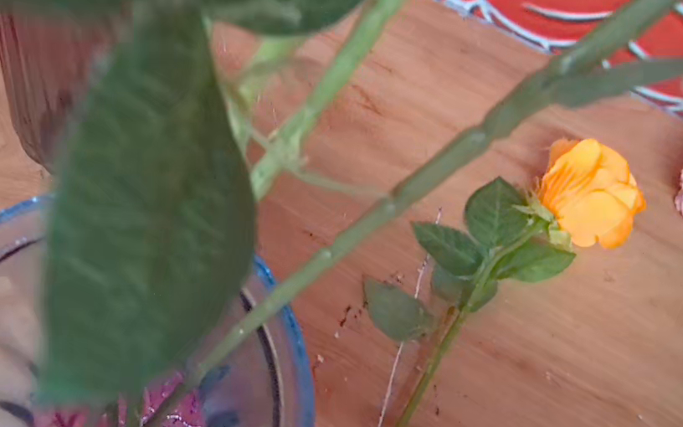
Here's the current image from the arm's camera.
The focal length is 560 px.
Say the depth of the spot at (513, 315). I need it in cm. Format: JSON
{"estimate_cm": 40.3}
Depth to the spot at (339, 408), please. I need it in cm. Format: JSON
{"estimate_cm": 34.5}
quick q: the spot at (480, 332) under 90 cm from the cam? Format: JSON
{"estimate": true}
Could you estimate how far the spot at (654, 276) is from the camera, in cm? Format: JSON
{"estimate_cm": 44.2}
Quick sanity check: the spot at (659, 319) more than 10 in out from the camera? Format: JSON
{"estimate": true}
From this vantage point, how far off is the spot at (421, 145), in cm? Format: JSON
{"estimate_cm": 45.7}
